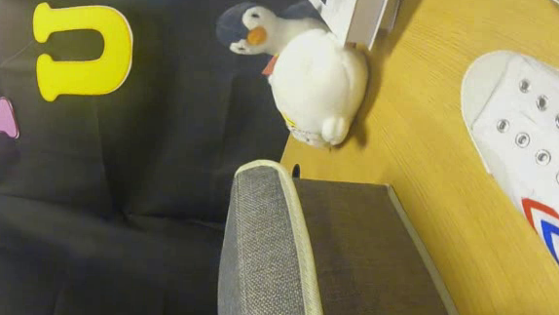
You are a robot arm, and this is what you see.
[request] Could you estimate how much farther the plush penguin at (311, 82) is from the camera than the table at (476, 19)? Roughly is fine.
[reply] Approximately 19 cm.
[request] Out of the surface at (88, 139) and the surface at (456, 186), which one is the farther away?
[reply] The surface at (88, 139).
[request] The surface at (128, 234) and the surface at (445, 158): which is further from the camera?
[reply] The surface at (128, 234).
[request] camera to the surface at (98, 191) distance pls
Roughly is fine.
[reply] Approximately 105 cm.
[request] Distance of the table at (476, 19) relative to the plush penguin at (311, 82)? Roughly is fine.
[reply] Approximately 24 cm.
[request] Need depth of the surface at (320, 64) from the camera. Roughly is fine.
[reply] Approximately 41 cm.
[request] How far off is the surface at (154, 195) from whoever took this picture? Roughly is fine.
[reply] Approximately 108 cm.
